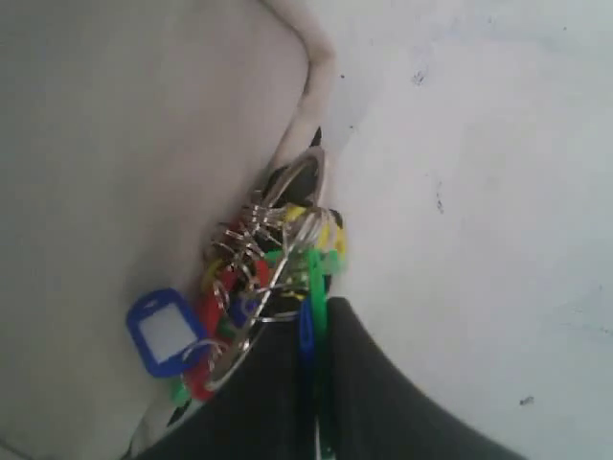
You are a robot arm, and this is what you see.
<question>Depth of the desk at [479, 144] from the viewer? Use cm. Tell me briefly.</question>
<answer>The estimated depth of the desk at [479, 144] from the camera is 26 centimetres.</answer>
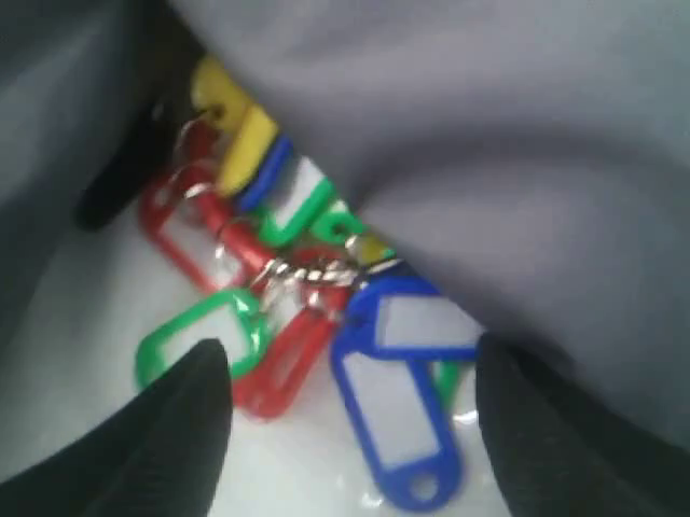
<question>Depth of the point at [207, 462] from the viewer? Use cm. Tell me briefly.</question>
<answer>The estimated depth of the point at [207, 462] from the camera is 10 centimetres.</answer>
